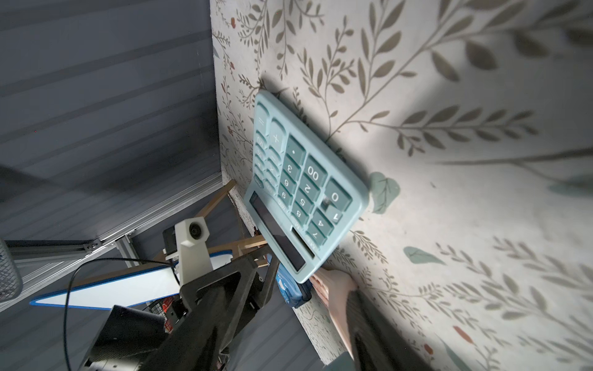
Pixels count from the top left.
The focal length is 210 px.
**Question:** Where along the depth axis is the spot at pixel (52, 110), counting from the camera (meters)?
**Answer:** 0.229 m.

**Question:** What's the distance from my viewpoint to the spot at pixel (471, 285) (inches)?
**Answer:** 3.9 in.

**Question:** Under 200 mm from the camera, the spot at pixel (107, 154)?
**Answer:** No.

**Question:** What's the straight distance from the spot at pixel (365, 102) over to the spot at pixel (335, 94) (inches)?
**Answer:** 0.8 in.

